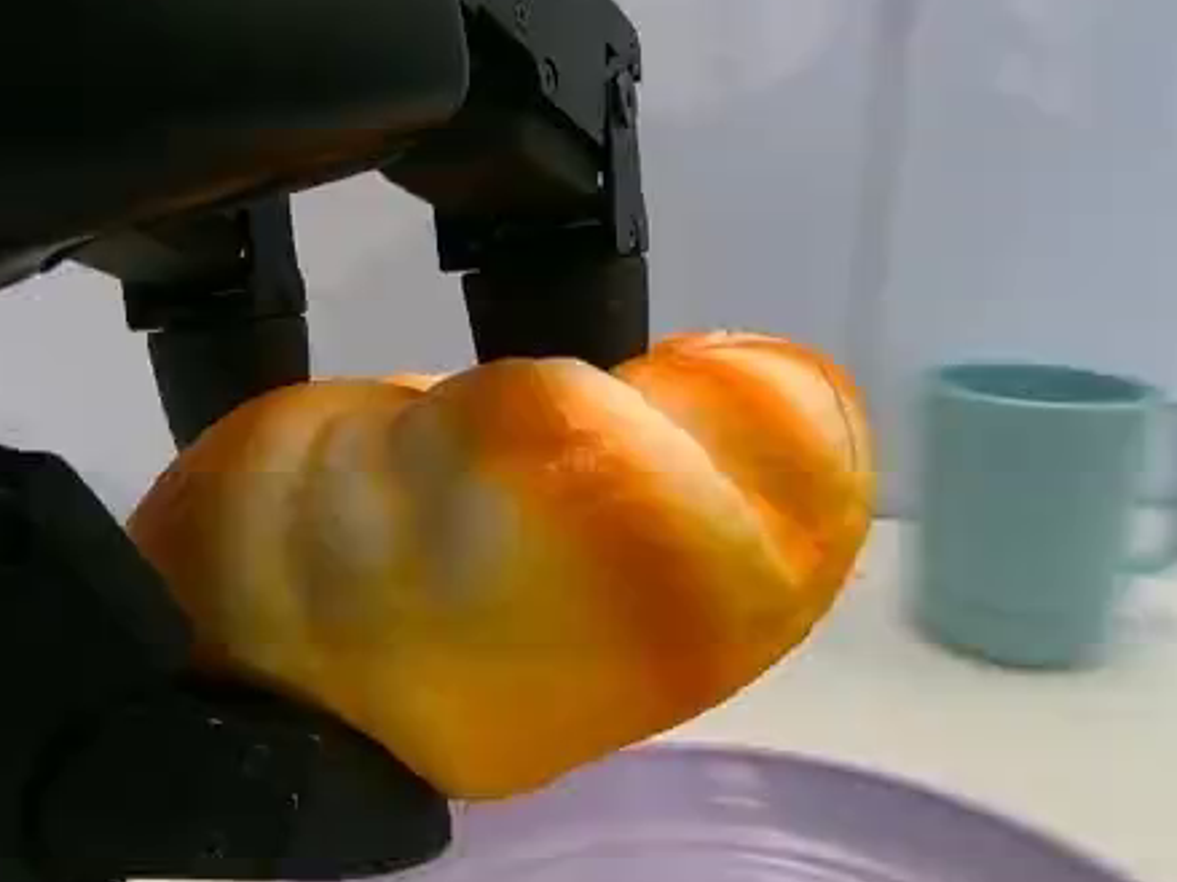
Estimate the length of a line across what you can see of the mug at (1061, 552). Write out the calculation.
True size: about 10.7 cm
Edge pixels: (1055, 665), (1073, 368)
Apparent size = sqrt((1073 - 1055)^2 + (665 - 368)^2) = 298 px
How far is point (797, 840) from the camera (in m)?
0.251
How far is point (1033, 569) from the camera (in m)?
0.354
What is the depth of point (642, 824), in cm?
25.8
